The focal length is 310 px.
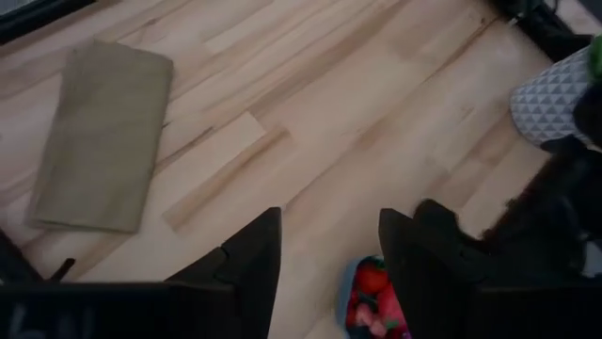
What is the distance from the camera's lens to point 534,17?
1.909ft

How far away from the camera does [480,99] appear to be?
0.535 metres

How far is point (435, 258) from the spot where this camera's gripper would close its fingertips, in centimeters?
4.5

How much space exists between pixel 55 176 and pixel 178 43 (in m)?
0.233

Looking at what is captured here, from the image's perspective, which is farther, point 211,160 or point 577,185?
point 211,160

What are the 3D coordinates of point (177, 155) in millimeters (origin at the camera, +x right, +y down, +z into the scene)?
(-164, -21, 397)

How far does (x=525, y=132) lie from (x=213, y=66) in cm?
52.7

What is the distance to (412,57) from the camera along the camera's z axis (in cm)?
52.3

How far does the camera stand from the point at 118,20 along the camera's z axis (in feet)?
1.384

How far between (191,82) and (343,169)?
9.76 inches

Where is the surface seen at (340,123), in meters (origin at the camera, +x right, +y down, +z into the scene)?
(0.056, -0.073, 0.461)

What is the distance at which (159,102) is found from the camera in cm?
39.8

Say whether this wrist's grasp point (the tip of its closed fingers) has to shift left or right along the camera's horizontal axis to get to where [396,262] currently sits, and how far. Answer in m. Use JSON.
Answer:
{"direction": "right", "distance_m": 0.018}

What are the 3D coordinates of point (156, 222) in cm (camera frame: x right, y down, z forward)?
(-18.0, 6.2, 37.2)

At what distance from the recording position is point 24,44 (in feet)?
1.268

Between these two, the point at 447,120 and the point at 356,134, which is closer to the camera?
the point at 356,134

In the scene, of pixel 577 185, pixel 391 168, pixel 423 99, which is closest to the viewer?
pixel 577 185

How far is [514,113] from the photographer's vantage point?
0.533 m

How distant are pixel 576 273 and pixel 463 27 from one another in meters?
0.493

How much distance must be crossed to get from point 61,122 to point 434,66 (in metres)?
0.561

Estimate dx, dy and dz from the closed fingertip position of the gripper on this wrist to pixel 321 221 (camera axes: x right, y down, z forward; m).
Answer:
(0.015, 0.049, 0.308)

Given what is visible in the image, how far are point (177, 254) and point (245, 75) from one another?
263mm

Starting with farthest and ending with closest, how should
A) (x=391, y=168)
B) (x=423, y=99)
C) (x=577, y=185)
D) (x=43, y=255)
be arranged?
1. (x=423, y=99)
2. (x=391, y=168)
3. (x=43, y=255)
4. (x=577, y=185)

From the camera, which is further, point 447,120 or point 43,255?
point 447,120

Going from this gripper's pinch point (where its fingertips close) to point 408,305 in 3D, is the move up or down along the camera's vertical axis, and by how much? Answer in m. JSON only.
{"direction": "down", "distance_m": 0.018}

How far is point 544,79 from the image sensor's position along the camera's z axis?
1.565 feet

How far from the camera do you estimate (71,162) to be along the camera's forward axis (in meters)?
0.356
